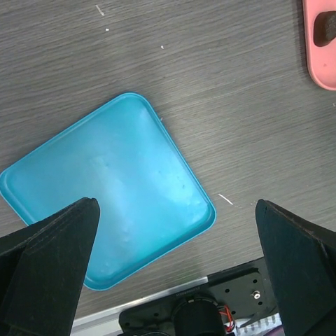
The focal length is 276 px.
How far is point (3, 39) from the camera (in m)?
0.26
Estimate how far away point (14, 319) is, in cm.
7.4
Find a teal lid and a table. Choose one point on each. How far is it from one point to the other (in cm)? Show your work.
Teal lid: pixel (112, 175), depth: about 30.8 cm
Table: pixel (238, 105), depth: about 30.5 cm
Gap across the image: about 16.1 cm
Depth gap = 30.8 - 30.5 = 0.3 cm
Straight-line distance = sqrt(gap across the image^2 + depth gap^2) = sqrt(16.1^2 + 0.3^2) = 16.1 cm
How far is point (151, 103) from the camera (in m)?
0.29
